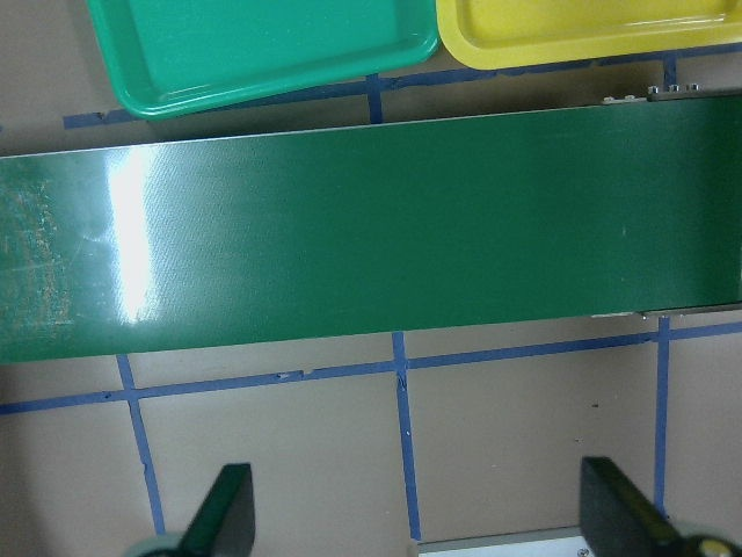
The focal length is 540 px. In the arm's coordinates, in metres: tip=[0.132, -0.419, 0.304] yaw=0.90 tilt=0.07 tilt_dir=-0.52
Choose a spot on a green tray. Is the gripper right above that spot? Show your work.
Green tray: at (181, 57)
Where the gripper would land: (386, 300)
Error right in the picture ≈ -0.155 m
Error up in the picture ≈ 0.184 m
Picture right, in the arm's axes = (cos(yaw), sin(yaw)) = (cos(0.90), sin(0.90)) = (0.622, 0.783)
Picture up, in the arm's axes = (-sin(yaw), cos(yaw)) = (-0.783, 0.622)
Move = error right * picture right + error up * picture up = -0.155 * (0.622, 0.783) + 0.184 * (-0.783, 0.622) = (-0.240, -0.007) m
Target = tip + move = (0.132, -0.419) + (-0.240, -0.007) = (-0.108, -0.426) m
Length of the move = sqrt((-0.240)^2 + (-0.007)^2) = 0.240 m
Lined up (within 0.02 m)? 0.240 >= 0.02, so no
